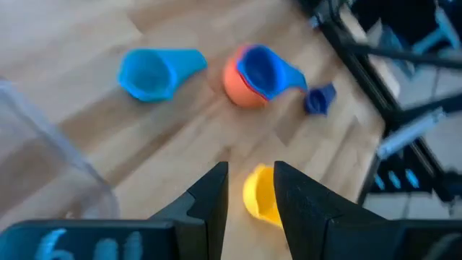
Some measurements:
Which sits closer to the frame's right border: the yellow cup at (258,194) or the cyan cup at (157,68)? the yellow cup
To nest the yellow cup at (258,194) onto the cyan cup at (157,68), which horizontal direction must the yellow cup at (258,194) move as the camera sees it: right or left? left
